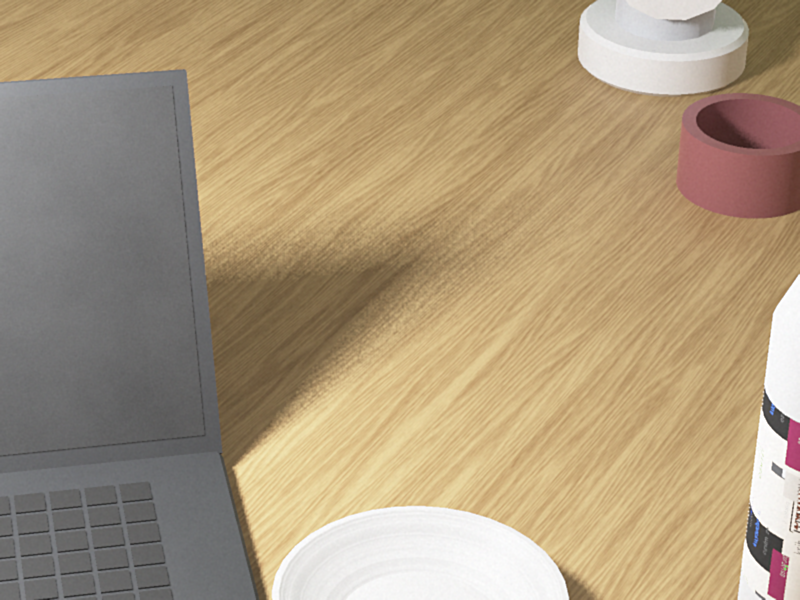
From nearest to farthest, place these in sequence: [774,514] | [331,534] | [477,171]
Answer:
1. [774,514]
2. [331,534]
3. [477,171]

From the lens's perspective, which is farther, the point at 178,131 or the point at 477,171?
the point at 477,171

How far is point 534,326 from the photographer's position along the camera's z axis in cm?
142.7

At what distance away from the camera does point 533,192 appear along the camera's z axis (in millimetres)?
1577

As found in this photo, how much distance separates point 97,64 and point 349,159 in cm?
24.3

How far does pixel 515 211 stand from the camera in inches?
61.16

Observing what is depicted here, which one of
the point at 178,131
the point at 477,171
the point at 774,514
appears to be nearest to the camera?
the point at 774,514

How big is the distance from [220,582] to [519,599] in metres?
0.15

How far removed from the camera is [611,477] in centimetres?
129.1

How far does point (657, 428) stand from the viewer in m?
1.33

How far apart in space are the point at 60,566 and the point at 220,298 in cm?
30.0

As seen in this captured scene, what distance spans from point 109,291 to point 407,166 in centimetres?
38.1

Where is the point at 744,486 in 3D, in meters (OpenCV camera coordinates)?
(0.193, 0.105, 1.286)

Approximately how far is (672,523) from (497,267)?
0.942ft

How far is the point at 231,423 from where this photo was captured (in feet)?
4.36

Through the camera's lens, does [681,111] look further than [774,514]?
Yes

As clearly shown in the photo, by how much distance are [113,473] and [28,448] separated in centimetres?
4.9

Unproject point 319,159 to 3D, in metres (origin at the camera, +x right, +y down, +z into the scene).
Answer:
(-0.057, -0.099, 1.612)

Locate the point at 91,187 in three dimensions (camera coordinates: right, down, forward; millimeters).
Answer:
(-172, -63, 1276)

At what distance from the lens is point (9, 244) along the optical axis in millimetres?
1266

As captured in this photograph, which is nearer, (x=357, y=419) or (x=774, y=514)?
(x=774, y=514)

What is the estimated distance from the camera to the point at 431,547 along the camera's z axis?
3.980 ft

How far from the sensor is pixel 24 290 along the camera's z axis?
126.6 centimetres
